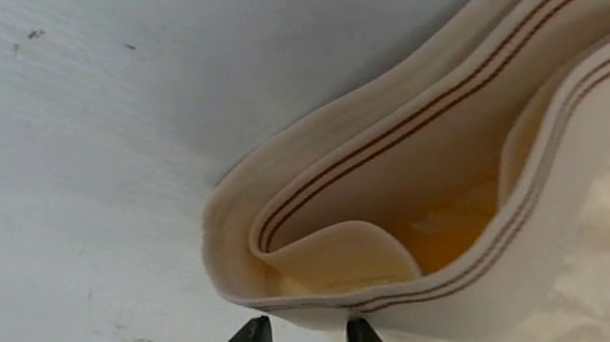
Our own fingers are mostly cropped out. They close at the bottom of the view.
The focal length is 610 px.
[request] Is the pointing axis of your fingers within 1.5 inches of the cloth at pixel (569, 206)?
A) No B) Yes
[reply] A) No
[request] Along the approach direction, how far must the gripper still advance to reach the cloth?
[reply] 0.6 inches
